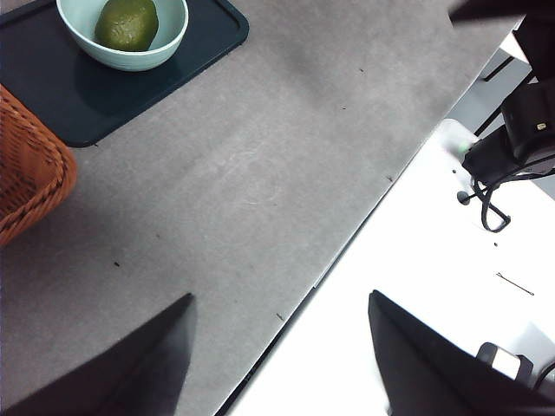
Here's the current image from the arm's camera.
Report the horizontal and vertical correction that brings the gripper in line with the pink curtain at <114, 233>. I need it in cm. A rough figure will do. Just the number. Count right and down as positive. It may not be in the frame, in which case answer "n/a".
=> n/a
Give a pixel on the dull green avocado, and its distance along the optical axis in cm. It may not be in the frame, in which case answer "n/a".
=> <127, 25>, 40 cm
